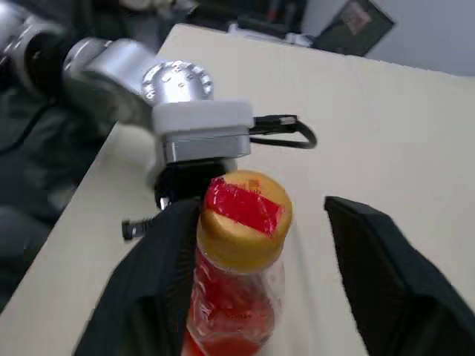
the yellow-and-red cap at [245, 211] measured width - 29 mm.
